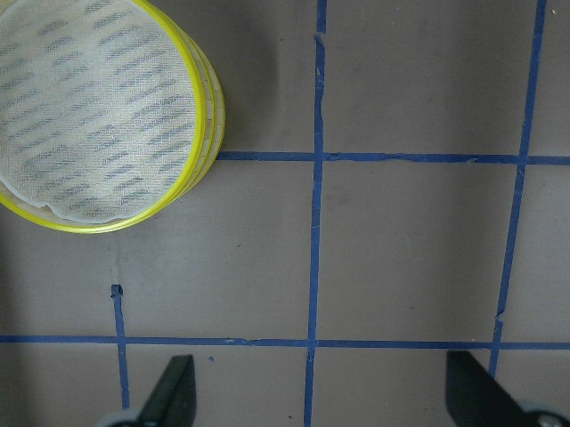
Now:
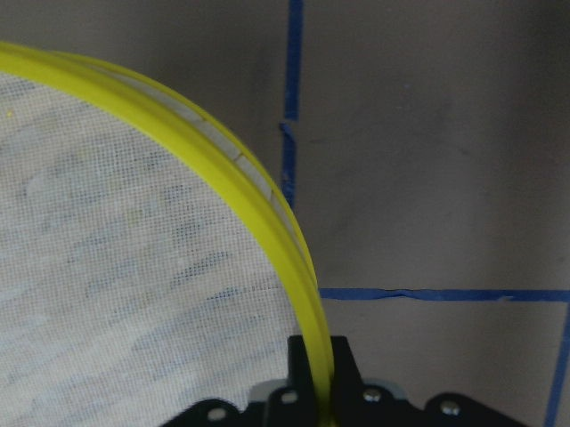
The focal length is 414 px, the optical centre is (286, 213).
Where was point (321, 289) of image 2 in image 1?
[343, 153]
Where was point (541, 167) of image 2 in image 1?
[492, 64]
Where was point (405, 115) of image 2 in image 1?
[398, 28]
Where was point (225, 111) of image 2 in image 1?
[278, 28]
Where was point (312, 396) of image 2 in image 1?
on the gripper
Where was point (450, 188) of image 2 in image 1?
[430, 79]
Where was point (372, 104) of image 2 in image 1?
[376, 21]
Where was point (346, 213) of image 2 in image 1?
[359, 98]
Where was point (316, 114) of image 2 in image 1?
[338, 29]
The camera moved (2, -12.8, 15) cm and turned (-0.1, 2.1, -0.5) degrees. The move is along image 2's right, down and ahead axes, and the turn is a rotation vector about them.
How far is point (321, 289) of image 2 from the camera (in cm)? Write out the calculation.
Match in image 1: (343, 153)
Lens distortion: small
Corrected for the turn = (343, 153) rotated by (0.1, -2.1, 0.5) degrees = (328, 153)
Shift in y = 153 − 289 = -136 px
Pixels from centre = 153 − 213 = -60 px
Depth = (focal length × move down − pixels from centre × move ahead) / shift = (414 × (-12.8) − (-60) × 15) / (-136) = (-5299.2 − (-900)) / (-136) = -4399.2 / (-136) = 32.3 cm
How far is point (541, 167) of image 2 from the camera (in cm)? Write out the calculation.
Match in image 1: (492, 64)
Lens distortion: small
Corrected for the turn = (492, 64) rotated by (0.1, -2.1, 0.5) degrees = (475, 67)
Shift in y = 67 − 167 = -100 px
Pixels from centre = 67 − 213 = -146 px
Depth = (focal length × move down − pixels from centre × move ahead) / shift = (414 × (-12.8) − (-146) × 15) / (-100) = (-5299.2 − (-2190)) / (-100) = -3109.2 / (-100) = 31.1 cm
